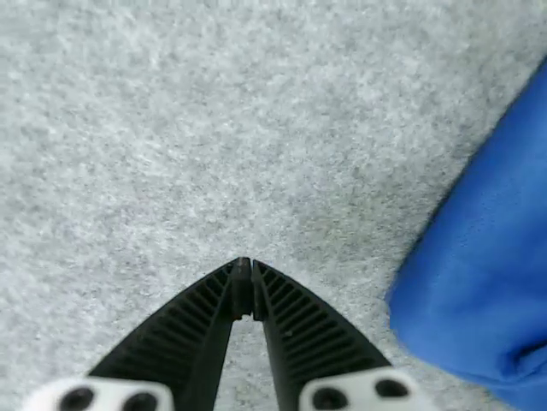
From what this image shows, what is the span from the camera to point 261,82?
14.4 centimetres

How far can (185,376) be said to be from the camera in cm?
8.1

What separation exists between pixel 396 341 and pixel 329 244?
0.189 feet

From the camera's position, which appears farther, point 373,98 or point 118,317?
point 118,317

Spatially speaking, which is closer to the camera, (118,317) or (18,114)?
(18,114)

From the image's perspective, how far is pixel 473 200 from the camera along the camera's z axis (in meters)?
0.14

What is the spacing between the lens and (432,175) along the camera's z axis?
0.505ft

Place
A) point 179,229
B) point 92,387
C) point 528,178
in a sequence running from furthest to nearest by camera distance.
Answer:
point 179,229, point 528,178, point 92,387

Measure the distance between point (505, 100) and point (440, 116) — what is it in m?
0.02

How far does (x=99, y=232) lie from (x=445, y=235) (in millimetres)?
140

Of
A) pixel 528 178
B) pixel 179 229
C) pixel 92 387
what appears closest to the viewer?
pixel 92 387

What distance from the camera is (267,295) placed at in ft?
0.36

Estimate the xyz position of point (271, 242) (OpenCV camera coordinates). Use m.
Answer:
(0.003, 0.017, 0.164)

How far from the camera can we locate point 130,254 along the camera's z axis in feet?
0.55

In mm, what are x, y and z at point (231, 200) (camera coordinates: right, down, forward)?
(-13, 0, 159)

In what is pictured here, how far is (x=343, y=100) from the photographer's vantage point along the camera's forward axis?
0.15 m

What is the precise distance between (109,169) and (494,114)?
150 mm

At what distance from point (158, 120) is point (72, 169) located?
0.04 meters

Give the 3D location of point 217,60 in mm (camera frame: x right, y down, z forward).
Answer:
(-17, -52, 143)

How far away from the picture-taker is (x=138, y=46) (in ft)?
0.47

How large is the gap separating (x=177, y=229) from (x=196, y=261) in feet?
0.05

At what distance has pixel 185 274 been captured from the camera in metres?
0.17
